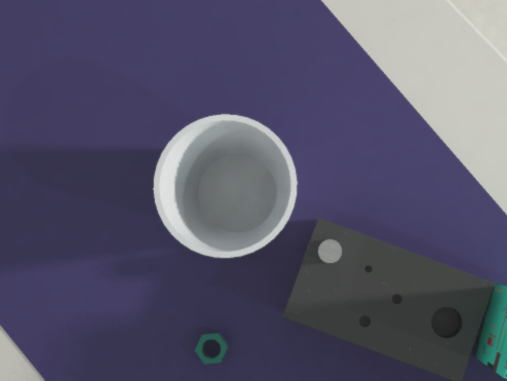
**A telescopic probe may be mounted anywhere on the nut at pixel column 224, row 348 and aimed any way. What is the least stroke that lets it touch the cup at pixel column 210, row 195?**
about 5.3 cm

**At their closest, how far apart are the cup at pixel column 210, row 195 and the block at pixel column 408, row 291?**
about 1.8 cm

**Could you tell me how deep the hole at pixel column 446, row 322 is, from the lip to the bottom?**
about 1.7 cm

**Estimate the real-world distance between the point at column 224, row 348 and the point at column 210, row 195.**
about 8.7 cm

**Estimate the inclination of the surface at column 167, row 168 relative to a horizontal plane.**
about 81 deg

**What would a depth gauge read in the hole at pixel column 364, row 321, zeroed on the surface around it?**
about 0.6 cm

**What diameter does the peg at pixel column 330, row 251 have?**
about 1.2 cm

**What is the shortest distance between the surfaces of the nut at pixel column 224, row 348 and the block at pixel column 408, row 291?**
about 3.7 cm

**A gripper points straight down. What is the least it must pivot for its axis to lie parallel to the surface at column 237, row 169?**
about 90 deg

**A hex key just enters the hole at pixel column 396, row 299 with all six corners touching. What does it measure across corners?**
about 0.5 cm

